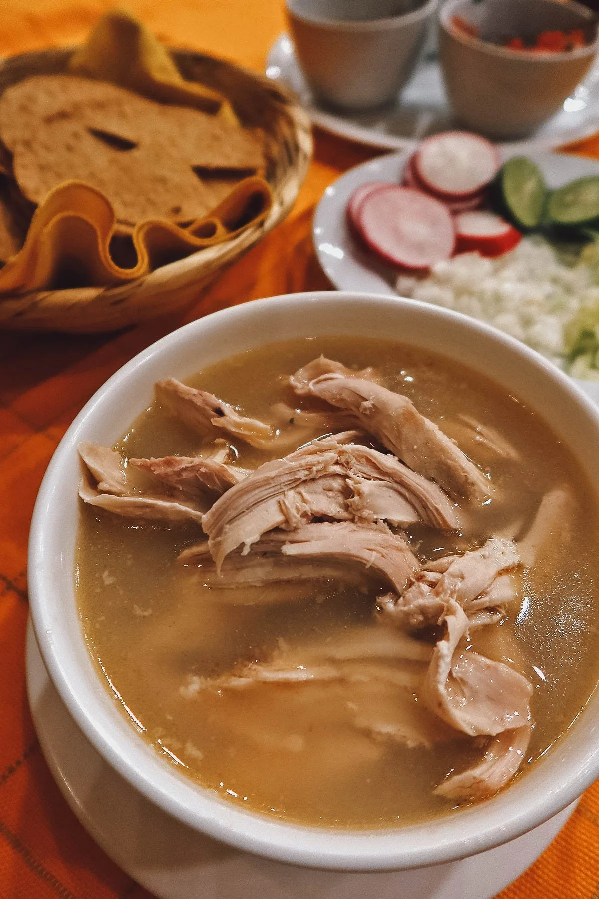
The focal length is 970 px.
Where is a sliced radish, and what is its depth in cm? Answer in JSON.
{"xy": [407, 227], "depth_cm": 35.5}
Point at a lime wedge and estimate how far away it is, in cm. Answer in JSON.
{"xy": [522, 191], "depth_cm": 37.3}
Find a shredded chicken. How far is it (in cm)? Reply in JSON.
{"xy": [366, 674], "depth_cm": 23.4}
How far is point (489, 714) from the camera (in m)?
0.226
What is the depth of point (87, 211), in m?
0.295
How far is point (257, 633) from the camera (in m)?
0.240
